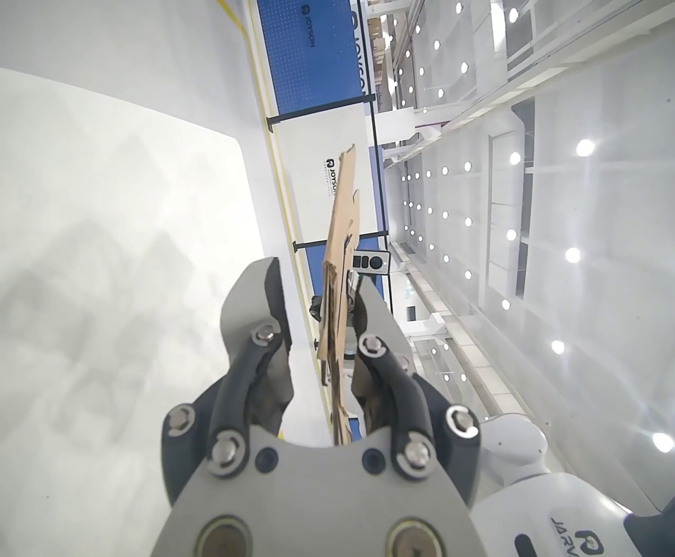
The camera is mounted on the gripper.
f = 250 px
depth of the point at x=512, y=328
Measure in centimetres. Relative to the camera, the point at x=512, y=328 sits at a depth of 484.8cm.
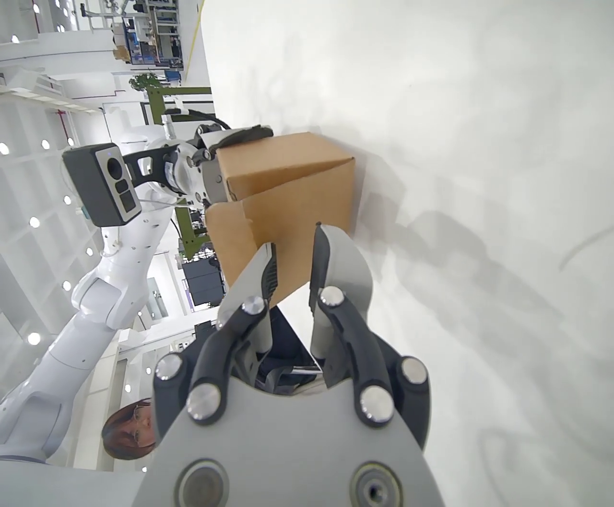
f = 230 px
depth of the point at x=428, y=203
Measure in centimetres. Relative to the camera, the point at x=428, y=203 sits at a depth of 12.5cm.
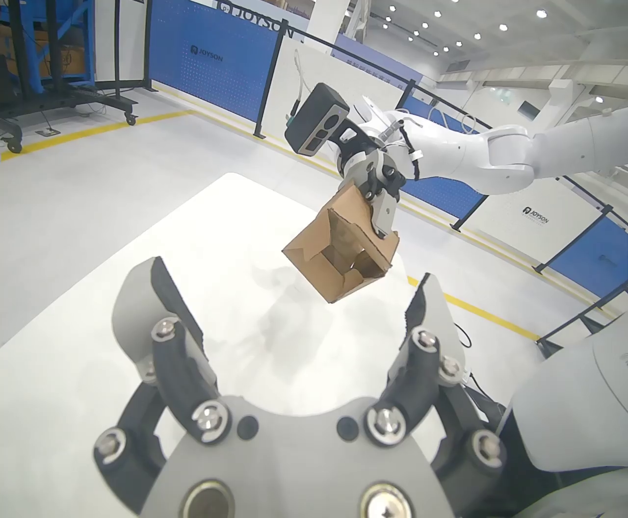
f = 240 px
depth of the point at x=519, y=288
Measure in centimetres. Relative to the camera, the point at x=519, y=288 sits at a depth of 244.4cm.
